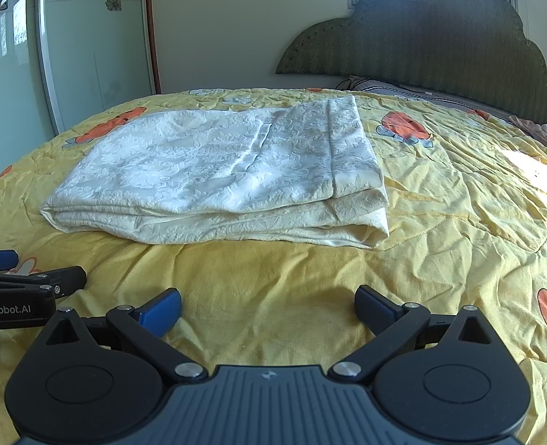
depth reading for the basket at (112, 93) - basket not found
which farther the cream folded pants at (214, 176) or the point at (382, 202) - the cream folded pants at (214, 176)
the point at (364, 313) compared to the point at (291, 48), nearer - the point at (364, 313)
